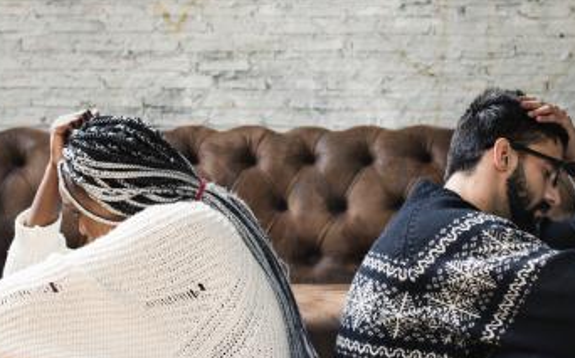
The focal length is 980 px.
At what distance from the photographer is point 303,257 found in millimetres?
2850

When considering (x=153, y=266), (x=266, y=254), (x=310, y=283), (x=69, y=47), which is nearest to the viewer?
(x=153, y=266)

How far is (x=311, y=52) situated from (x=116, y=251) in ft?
6.05

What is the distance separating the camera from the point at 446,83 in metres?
3.25

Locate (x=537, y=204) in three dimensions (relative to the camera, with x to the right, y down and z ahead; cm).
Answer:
(46, 5, 179)

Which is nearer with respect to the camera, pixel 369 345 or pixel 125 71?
pixel 369 345

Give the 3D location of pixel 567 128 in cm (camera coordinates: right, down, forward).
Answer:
(53, -10, 186)

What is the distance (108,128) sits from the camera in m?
1.73

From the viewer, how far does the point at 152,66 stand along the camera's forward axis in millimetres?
3278

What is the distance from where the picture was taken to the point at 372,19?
10.7 feet

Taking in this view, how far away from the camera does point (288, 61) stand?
10.7ft

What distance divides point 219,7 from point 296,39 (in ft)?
0.91

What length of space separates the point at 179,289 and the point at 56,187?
0.59 m

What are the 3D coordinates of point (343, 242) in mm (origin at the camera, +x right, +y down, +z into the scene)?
(163, 185, 2827)

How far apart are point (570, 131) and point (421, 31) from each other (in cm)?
142

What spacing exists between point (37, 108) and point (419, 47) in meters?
1.28

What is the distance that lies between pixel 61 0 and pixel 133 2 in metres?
0.24

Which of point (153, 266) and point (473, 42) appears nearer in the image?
point (153, 266)

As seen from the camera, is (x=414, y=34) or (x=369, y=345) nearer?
(x=369, y=345)

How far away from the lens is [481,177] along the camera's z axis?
1763mm

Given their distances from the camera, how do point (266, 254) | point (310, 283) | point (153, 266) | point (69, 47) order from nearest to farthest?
point (153, 266) < point (266, 254) < point (310, 283) < point (69, 47)

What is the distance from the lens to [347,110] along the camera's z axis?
325cm

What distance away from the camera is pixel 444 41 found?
325cm
